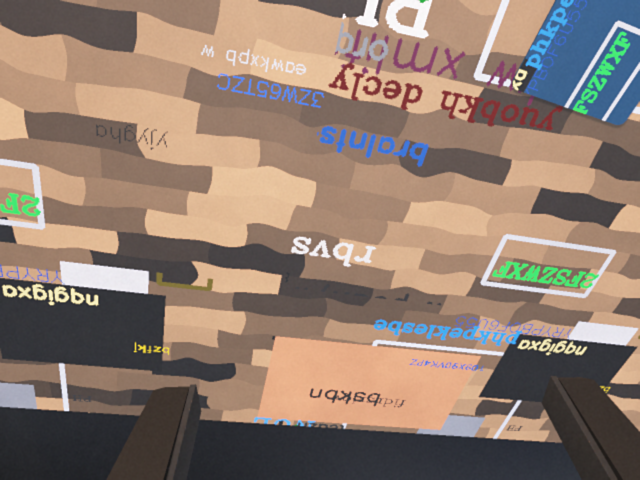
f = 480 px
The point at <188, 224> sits 20.8 centimetres from the camera.
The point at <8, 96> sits 17.3 centimetres from the camera.
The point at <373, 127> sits 19.1 centimetres from the camera.
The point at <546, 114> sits 19.3 centimetres from the camera.
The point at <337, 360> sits 26.3 centimetres from the camera.
